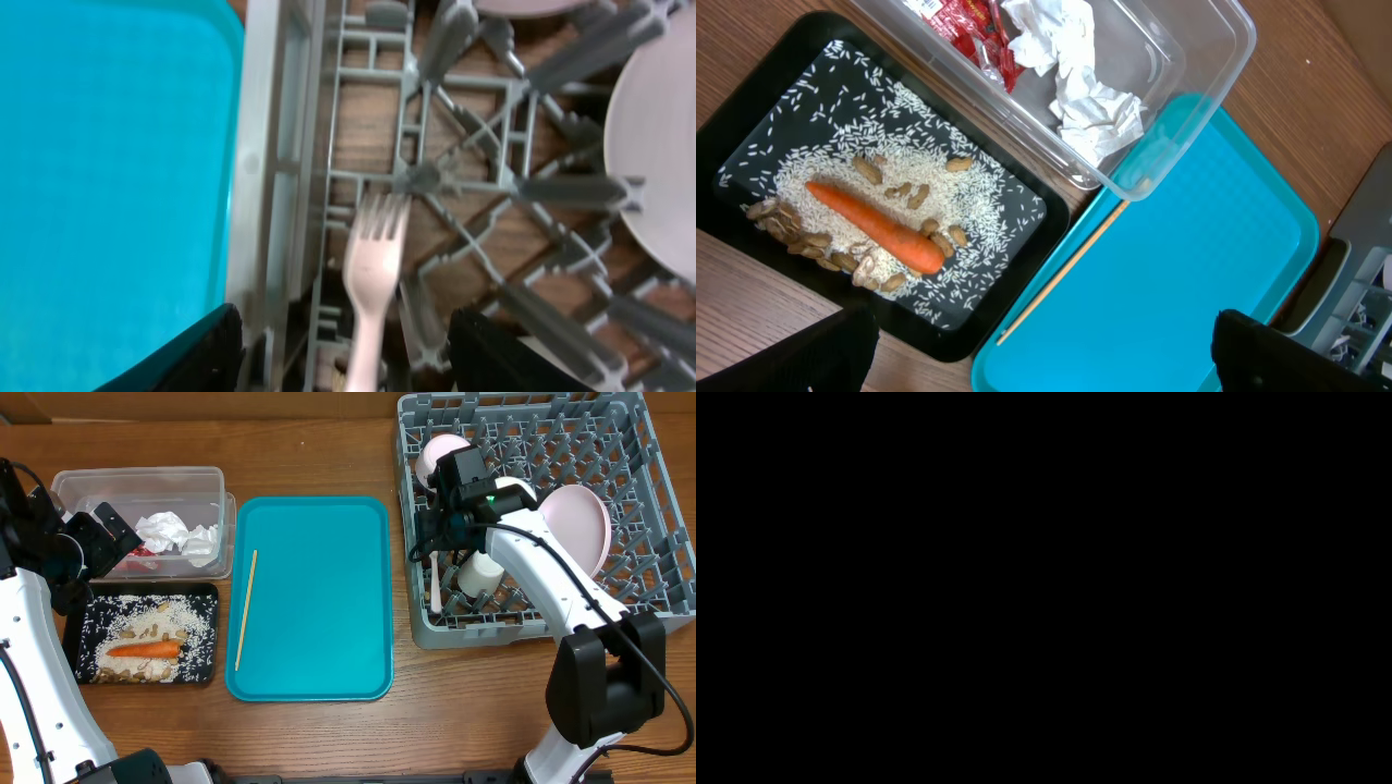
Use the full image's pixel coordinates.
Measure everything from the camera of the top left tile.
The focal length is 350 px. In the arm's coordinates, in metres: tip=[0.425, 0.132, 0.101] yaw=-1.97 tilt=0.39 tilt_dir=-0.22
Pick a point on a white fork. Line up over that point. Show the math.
White fork: at (369, 271)
Going straight down, the gripper lands at: (352, 279)
Error right in the image ~ 0.006 m
Error up in the image ~ 0.003 m
Image right, in the arm's axes = (cos(yaw), sin(yaw)) = (cos(-1.97), sin(-1.97)) = (-0.389, -0.921)
Image up, in the arm's axes = (-sin(yaw), cos(yaw)) = (0.921, -0.389)
Move = error right * image right + error up * image up = 0.006 * (-0.389, -0.921) + 0.003 * (0.921, -0.389) = (0.000, -0.007) m
New position = tip + move = (0.425, 0.132) + (0.000, -0.007) = (0.425, 0.125) m
Distance to move = sqrt(0.000**2 + (-0.007)**2) = 0.007 m
Lined up before moving (within 0.02 m)? 0.007 < 0.02, so yes
